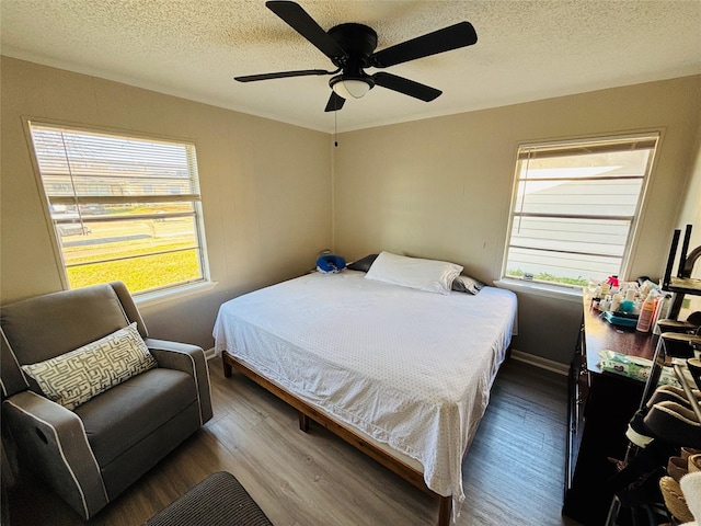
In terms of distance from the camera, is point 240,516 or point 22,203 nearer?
point 240,516

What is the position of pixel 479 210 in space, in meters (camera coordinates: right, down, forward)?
(1.27, -0.52, 2.80)

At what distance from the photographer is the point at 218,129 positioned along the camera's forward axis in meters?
2.61

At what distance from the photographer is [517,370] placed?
2602 millimetres

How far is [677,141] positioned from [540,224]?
95 centimetres

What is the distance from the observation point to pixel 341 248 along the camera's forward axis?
158 inches

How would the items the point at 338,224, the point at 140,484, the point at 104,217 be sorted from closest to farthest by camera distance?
the point at 140,484, the point at 104,217, the point at 338,224

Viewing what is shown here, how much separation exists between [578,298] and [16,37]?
413 cm

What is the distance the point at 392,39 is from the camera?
156 centimetres

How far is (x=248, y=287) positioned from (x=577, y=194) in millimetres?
3253

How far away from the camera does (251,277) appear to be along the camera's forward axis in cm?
313

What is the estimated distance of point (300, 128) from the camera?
332cm

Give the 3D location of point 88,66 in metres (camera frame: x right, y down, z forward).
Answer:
(-1.73, -1.29, 1.86)

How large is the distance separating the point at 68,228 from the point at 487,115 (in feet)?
11.4

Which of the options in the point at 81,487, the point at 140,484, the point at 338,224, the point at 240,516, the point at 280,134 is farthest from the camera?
the point at 338,224

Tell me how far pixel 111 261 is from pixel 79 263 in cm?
18

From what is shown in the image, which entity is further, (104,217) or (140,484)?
(104,217)

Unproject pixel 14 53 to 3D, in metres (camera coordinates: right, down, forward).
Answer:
(-1.94, -1.21, 1.64)

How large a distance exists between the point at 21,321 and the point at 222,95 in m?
2.12

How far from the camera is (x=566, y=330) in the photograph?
2.51m

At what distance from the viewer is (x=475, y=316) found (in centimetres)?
218

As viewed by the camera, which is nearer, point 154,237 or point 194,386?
point 194,386

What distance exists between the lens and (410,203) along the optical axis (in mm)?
3229
